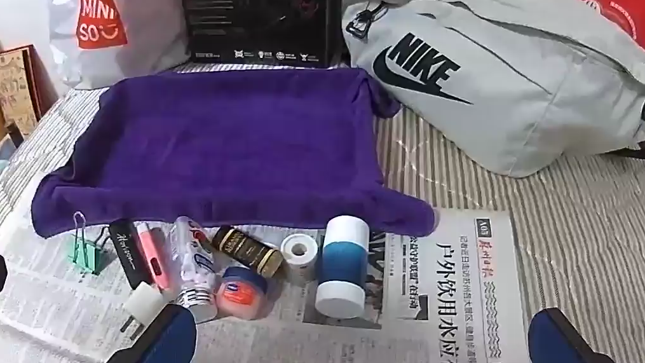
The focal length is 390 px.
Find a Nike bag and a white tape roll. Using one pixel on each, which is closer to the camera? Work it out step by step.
Nike bag: at (487, 46), depth ≈ 34.6 cm
White tape roll: at (299, 250), depth ≈ 30.4 cm
Compare the depths: 30.4 < 34.6
Closer: white tape roll
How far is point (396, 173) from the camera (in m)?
0.40
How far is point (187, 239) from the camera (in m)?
0.28
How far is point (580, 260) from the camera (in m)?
0.34
